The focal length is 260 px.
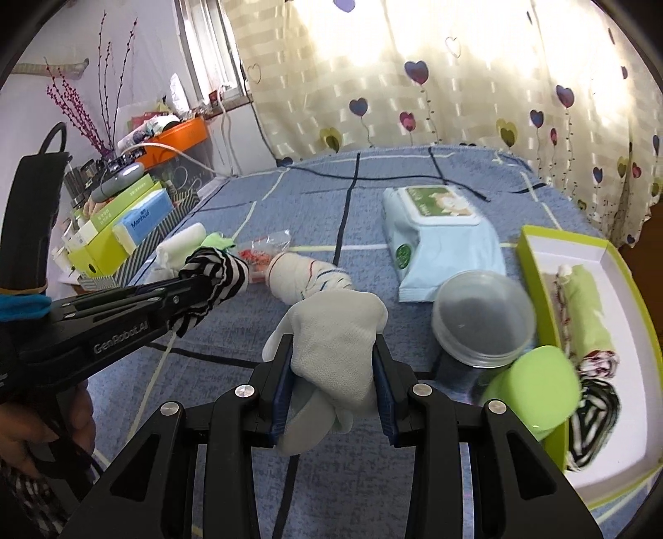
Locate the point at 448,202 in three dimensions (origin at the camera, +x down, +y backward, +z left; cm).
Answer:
(-7.0, -21.2, -11.0)

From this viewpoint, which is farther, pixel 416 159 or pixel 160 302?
pixel 416 159

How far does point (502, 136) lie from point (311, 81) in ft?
1.612

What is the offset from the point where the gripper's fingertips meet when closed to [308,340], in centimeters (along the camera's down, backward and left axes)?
(-1.1, 2.8, 0.9)

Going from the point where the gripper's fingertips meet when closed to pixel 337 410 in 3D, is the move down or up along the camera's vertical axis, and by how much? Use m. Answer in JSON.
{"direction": "down", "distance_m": 0.020}

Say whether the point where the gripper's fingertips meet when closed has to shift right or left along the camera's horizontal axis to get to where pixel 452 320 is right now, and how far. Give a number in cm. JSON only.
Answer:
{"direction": "right", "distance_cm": 7.0}

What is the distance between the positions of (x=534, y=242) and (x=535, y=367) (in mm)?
199

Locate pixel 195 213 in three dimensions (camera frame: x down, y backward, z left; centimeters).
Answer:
(-13.8, -48.3, 28.8)

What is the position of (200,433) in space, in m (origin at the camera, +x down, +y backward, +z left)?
(0.049, -0.061, 0.040)

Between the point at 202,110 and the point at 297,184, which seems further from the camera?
the point at 202,110

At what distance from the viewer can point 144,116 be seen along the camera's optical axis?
1.612ft

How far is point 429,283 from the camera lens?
0.189m

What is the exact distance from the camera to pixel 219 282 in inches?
6.62

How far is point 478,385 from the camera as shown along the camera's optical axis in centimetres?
14.4

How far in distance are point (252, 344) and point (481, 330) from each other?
18.6 centimetres

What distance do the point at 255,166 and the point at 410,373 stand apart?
75.8 centimetres

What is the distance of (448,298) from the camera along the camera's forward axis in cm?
14.7

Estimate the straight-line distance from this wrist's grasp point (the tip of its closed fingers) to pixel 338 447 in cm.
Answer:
7.8

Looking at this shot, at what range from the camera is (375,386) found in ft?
0.305

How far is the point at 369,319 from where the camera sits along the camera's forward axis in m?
0.109

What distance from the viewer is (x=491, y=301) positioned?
0.449ft

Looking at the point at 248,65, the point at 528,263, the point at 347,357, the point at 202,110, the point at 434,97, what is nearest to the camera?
the point at 347,357

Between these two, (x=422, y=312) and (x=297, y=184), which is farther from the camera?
(x=297, y=184)

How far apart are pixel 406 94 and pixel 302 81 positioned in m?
0.241

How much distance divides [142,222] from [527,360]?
0.585 meters

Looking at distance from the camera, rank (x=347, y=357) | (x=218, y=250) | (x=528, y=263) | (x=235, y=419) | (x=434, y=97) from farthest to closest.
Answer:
1. (x=434, y=97)
2. (x=528, y=263)
3. (x=218, y=250)
4. (x=347, y=357)
5. (x=235, y=419)

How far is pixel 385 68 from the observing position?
42.0 centimetres
